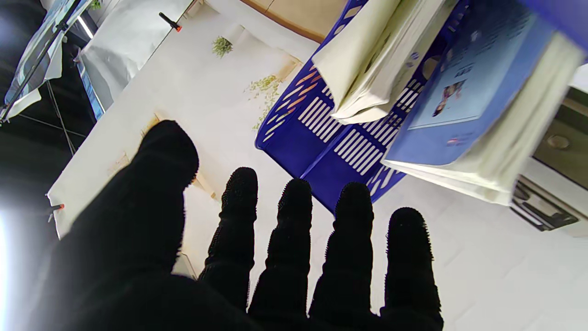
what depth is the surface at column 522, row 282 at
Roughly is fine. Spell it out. fourteen inches
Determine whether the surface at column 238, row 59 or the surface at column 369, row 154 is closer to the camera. the surface at column 369, row 154
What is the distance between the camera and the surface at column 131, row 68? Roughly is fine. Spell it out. eighty-one inches
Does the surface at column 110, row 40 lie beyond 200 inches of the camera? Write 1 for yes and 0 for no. 0
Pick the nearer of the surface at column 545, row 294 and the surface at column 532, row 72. the surface at column 532, row 72
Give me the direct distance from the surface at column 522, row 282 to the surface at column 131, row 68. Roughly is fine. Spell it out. one hundred inches
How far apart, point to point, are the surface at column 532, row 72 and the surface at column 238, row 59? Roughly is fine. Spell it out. thirty-one inches
